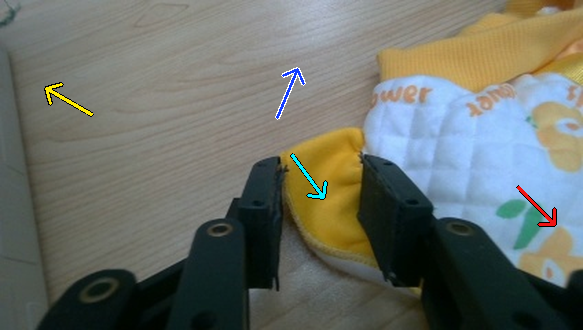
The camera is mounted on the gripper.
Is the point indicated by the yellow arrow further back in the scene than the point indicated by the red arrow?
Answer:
Yes.
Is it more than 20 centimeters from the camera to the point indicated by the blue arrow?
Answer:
No.
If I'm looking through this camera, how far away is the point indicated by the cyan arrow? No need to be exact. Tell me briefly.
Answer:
Somewhere near 10 centimeters.
